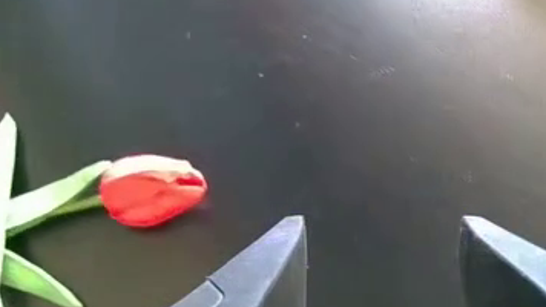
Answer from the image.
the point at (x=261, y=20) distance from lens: 31 cm.
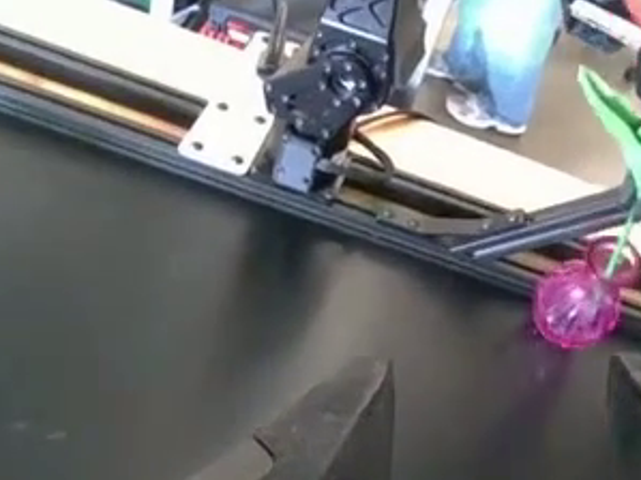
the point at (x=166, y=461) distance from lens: 38 cm.
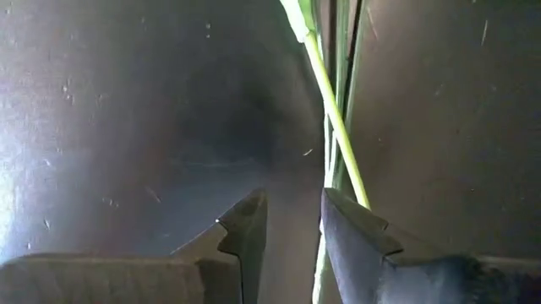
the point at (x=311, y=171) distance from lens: 13 cm.
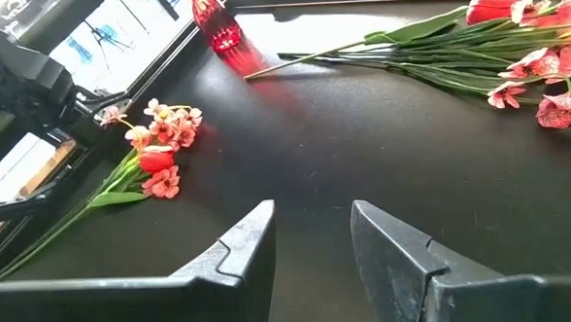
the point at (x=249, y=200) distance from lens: 34 cm.
